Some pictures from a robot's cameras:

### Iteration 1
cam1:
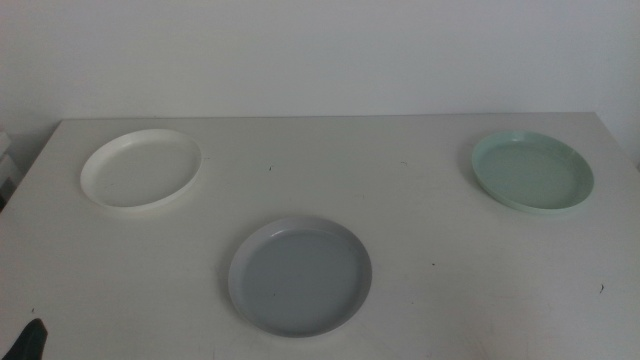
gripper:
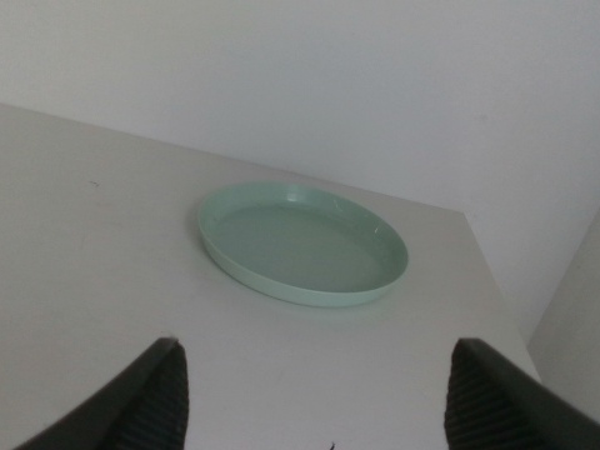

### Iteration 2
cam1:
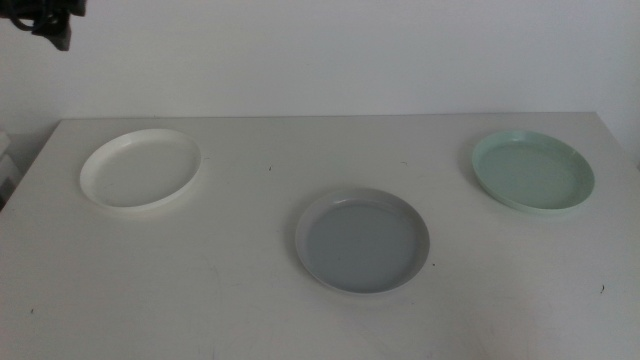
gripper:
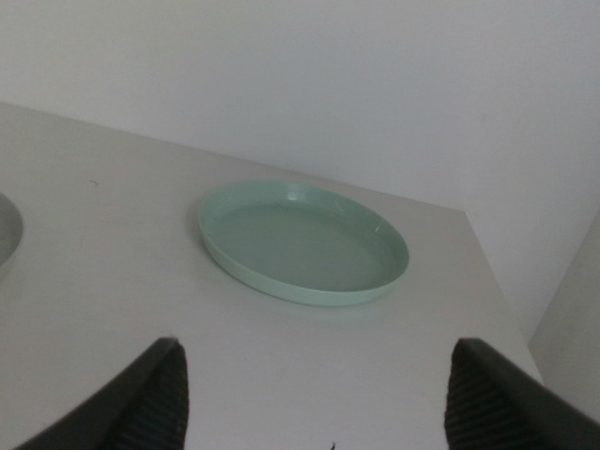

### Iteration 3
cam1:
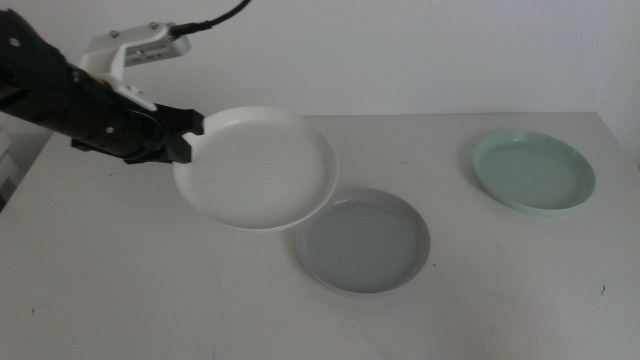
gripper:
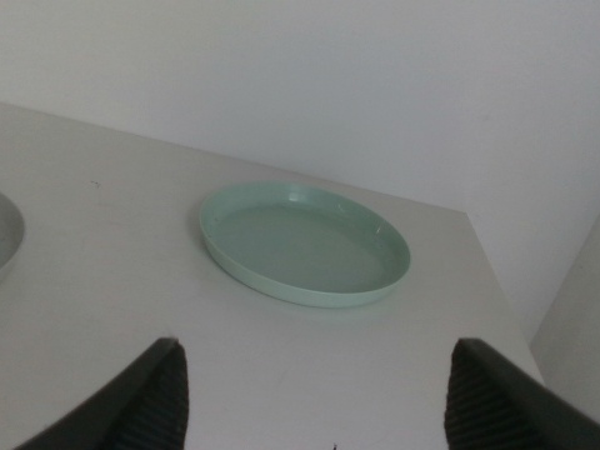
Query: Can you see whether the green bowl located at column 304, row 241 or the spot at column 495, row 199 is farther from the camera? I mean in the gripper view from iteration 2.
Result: spot at column 495, row 199
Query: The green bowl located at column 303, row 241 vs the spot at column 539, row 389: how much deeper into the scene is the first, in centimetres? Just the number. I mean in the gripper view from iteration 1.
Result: 41.9
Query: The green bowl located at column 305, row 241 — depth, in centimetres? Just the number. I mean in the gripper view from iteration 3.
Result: 51.4
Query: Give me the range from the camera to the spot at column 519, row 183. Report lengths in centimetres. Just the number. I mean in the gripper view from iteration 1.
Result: 65.7
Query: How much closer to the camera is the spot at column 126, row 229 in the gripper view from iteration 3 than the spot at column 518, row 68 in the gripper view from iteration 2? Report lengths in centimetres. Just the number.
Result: 13.4
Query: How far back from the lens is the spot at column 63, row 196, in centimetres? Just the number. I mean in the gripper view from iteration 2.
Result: 48.7
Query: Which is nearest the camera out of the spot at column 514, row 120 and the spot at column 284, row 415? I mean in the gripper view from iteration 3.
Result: spot at column 284, row 415
